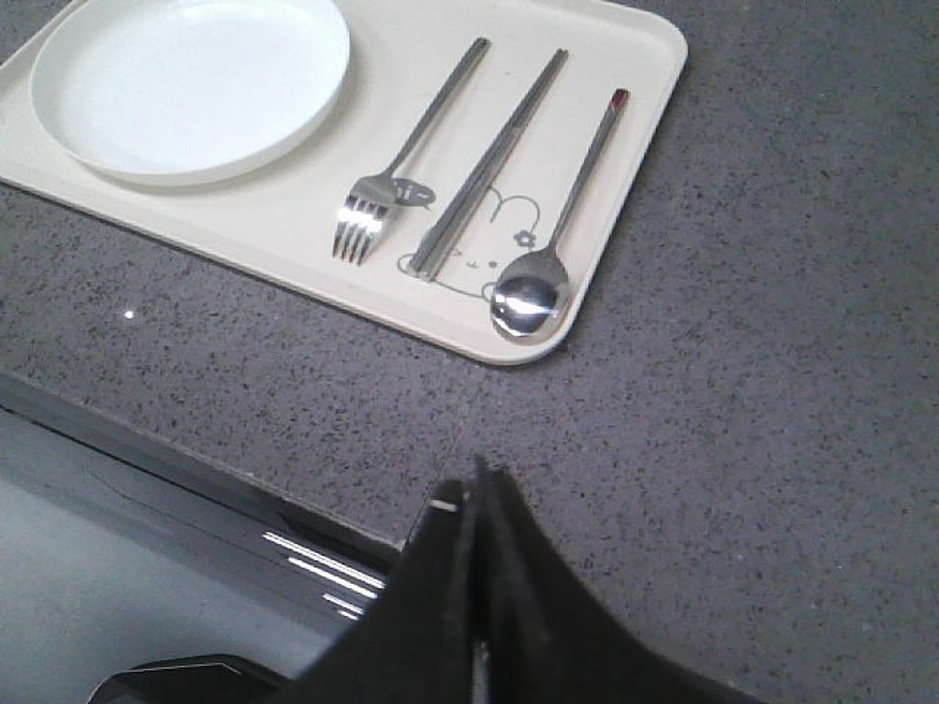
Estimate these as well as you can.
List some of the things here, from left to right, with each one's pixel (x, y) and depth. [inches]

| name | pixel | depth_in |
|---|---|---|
| white plate | [137, 91] | 17.4 |
| beige tray | [275, 223] | 15.4 |
| silver fork | [361, 219] | 15.1 |
| metal chopsticks | [436, 245] | 14.9 |
| silver spoon | [530, 299] | 13.9 |

